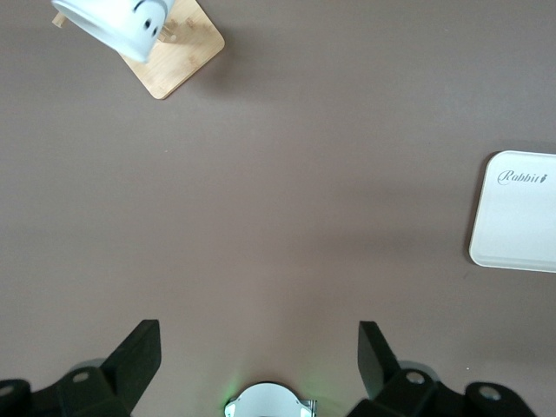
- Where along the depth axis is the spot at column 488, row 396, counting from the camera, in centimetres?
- ~9.3 centimeters
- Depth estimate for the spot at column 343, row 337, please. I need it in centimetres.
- ~69.3 centimeters
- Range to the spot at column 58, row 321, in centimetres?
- ~70.4 centimeters
